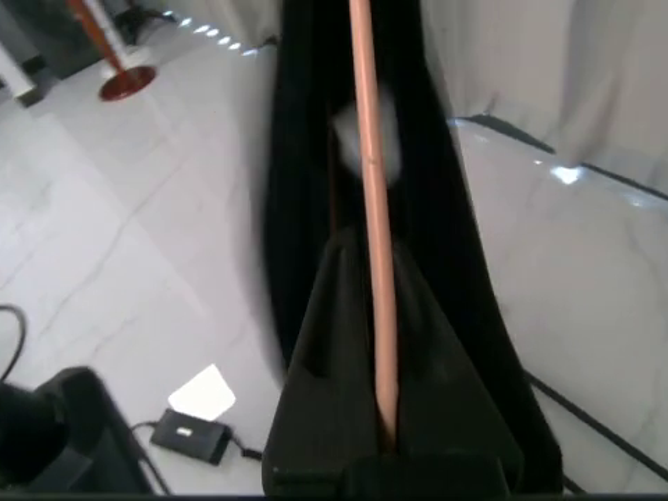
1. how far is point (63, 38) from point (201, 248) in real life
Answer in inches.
I'd say 93.6 in.
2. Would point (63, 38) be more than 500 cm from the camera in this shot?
no
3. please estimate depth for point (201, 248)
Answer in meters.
I'd estimate 1.706 m.
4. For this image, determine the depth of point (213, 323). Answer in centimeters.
Depth: 146.0 cm.
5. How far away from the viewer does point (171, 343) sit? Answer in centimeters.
The depth is 144.8 cm.
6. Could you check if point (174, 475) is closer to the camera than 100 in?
yes
